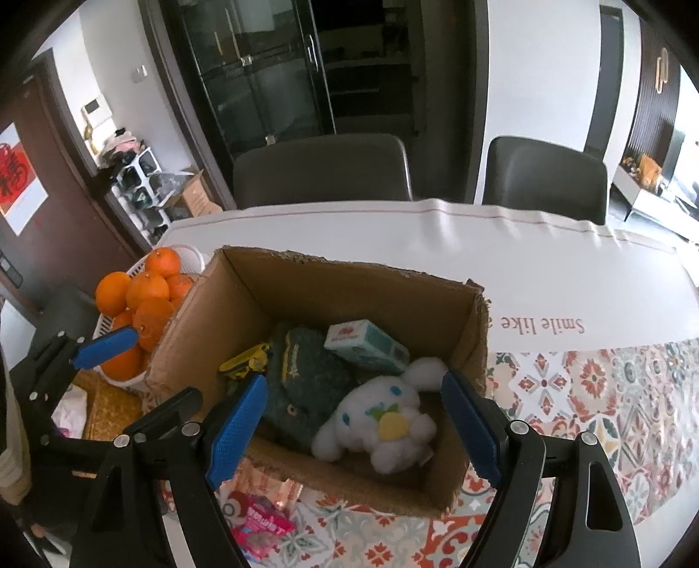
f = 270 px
[request] Compute the depth of the white plush toy @ (x=385, y=423) in camera coordinates.
[reply] 7.9 inches
[request] Compute the depth of the dark green plush @ (x=306, y=375) in camera coordinates.
[reply] 9.4 inches
[request] Compute the depth of the point at (x=358, y=473) in camera coordinates.
[reply] 8.7 inches
[request] Compute the depth of the point at (x=376, y=423) in camera coordinates.
[reply] 8.0 inches
[request] Compute the depth of the tissue pack @ (x=367, y=344) in camera coordinates.
[reply] 8.9 inches
[request] Compute the depth of the point at (x=195, y=394) in camera coordinates.
[reply] 4.7 inches
